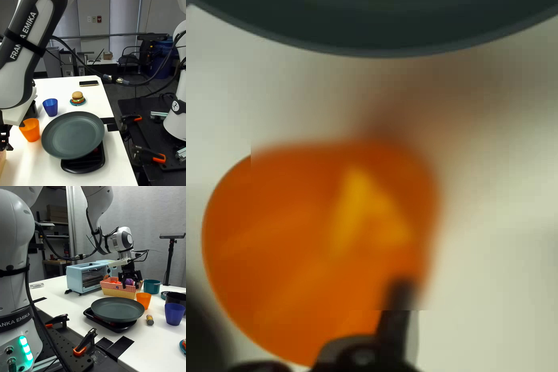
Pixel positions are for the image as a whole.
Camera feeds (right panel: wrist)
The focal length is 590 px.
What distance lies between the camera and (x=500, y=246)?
0.841ft

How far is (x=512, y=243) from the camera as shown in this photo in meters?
0.254

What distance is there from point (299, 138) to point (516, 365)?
0.481ft

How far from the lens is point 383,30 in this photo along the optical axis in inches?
7.68

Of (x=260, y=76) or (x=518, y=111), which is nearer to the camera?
(x=518, y=111)

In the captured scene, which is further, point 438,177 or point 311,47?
point 438,177

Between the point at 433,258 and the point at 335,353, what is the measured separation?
0.155 metres

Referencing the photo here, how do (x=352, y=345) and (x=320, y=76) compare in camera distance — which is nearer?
(x=352, y=345)

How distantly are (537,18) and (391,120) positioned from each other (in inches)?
3.96

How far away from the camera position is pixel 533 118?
0.779ft

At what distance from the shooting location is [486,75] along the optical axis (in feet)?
0.786

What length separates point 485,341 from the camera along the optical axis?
27.2 centimetres

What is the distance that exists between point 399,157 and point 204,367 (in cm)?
14.0

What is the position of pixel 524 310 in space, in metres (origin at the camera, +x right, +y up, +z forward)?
(0.070, -0.057, 0.261)

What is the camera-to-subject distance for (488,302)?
26.6cm

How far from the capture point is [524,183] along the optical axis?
24.6 cm

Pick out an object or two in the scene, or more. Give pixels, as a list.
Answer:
- orange cup [291, 245]

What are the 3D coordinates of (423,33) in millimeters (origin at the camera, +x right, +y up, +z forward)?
(17, 48, 189)
